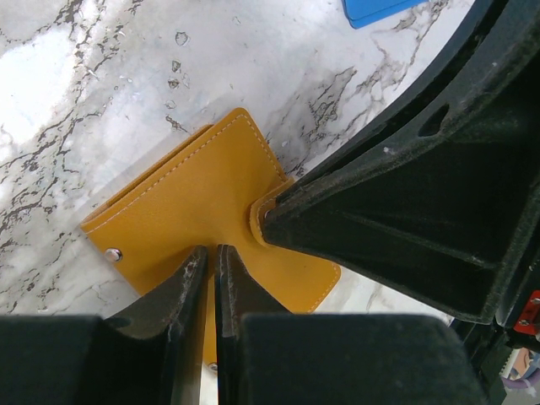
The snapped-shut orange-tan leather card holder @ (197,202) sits two centimetres from the gripper's fingertips.
